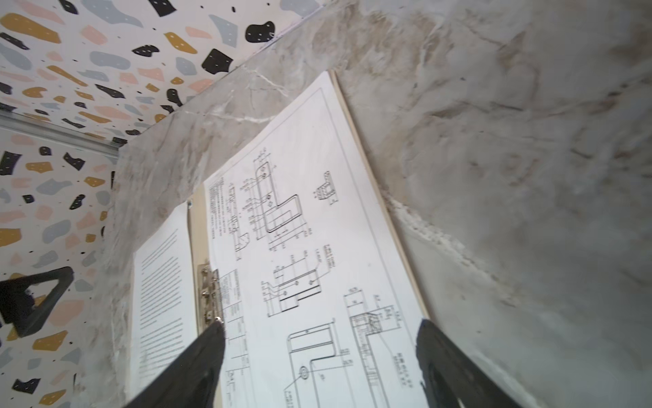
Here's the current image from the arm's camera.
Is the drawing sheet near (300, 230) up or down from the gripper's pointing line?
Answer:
down
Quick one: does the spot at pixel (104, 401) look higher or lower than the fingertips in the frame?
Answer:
lower
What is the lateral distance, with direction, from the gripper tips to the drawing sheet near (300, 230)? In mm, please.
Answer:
left: 17 mm
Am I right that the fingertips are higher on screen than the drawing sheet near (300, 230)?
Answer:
no
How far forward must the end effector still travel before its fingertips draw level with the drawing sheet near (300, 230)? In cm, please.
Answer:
11.2 cm
